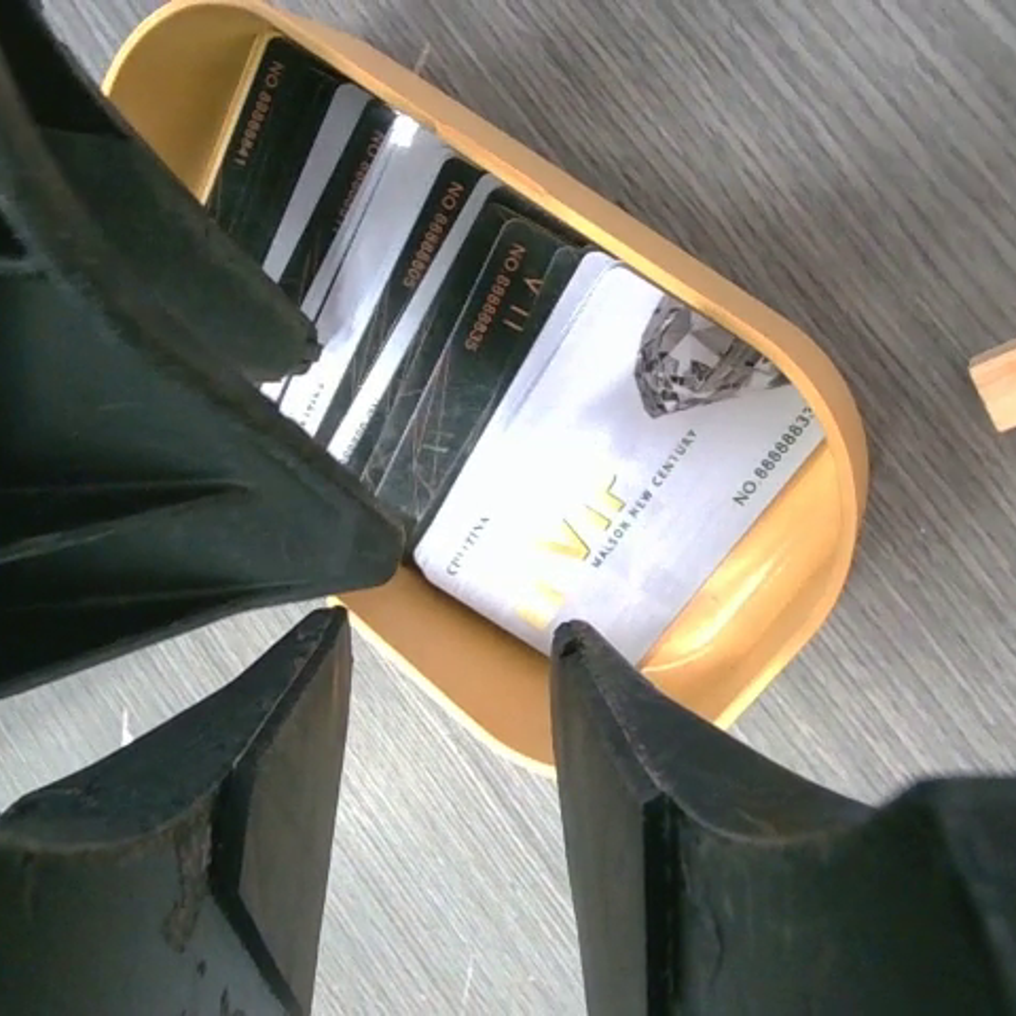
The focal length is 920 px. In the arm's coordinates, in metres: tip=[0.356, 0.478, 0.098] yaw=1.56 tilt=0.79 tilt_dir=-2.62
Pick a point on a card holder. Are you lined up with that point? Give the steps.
Card holder: at (754, 614)
Where the gripper would land if lowered vertically: (578, 548)
Gap right in the picture: about 0.037 m
Gap up in the picture: about -0.012 m
Picture right, in the arm's axes = (cos(yaw), sin(yaw)) = (cos(1.56), sin(1.56)) = (0.011, 1.000)
Picture up, in the arm's axes = (-sin(yaw), cos(yaw)) = (-1.000, 0.011)
Move = gap right * picture right + gap up * picture up = 0.037 * (0.011, 1.000) + (-0.012) * (-1.000, 0.011) = (0.012, 0.037) m
Goal = tip + move = (0.356, 0.478) + (0.012, 0.037) = (0.368, 0.515) m
Distance to move = sqrt(0.012^2 + 0.037^2) = 0.039 m
Lined up (within 0.02 m)? 0.039 >= 0.02, so no
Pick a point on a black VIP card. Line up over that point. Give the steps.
Black VIP card: at (293, 85)
Where the gripper would land if lowered vertically: (578, 548)
Gap right in the picture: about -0.065 m
Gap up in the picture: about 0.100 m
Picture right, in the arm's axes = (cos(yaw), sin(yaw)) = (cos(1.56), sin(1.56)) = (0.011, 1.000)
Picture up, in the arm's axes = (-sin(yaw), cos(yaw)) = (-1.000, 0.011)
Move = gap right * picture right + gap up * picture up = -0.065 * (0.011, 1.000) + 0.100 * (-1.000, 0.011) = (-0.101, -0.064) m
Goal = tip + move = (0.356, 0.478) + (-0.101, -0.064) = (0.255, 0.414) m
Distance to move = sqrt((-0.101)^2 + (-0.064)^2) = 0.120 m
Lined up to begin with (within 0.02 m)? 0.120 >= 0.02, so no
